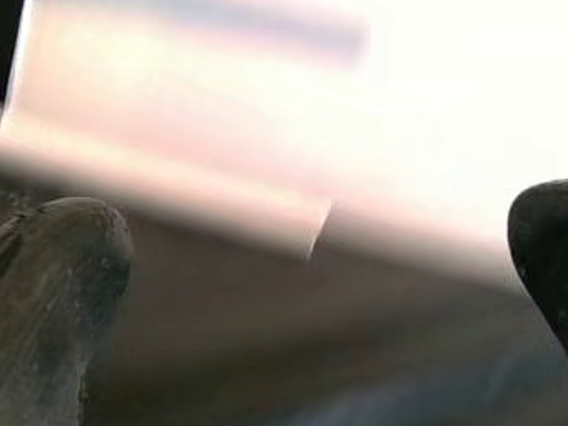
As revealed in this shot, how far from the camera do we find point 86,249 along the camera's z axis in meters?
0.081

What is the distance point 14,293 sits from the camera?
2.68 inches

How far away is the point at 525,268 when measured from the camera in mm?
99

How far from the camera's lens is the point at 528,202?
0.318 ft

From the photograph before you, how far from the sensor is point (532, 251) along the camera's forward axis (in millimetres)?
95

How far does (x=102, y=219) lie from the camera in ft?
0.285
